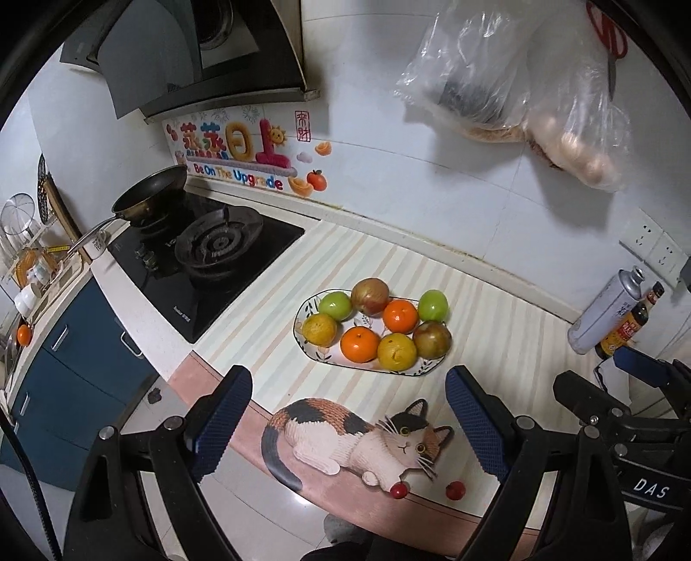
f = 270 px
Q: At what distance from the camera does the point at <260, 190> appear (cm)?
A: approx. 75.7 centimetres
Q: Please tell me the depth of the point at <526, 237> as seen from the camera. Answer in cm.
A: approx. 44.2 centimetres
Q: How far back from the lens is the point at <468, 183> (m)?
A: approx. 0.439 metres
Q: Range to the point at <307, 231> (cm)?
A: approx. 67.5 centimetres
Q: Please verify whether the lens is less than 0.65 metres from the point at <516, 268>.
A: yes
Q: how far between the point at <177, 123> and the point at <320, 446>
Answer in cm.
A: approx. 112.3 centimetres
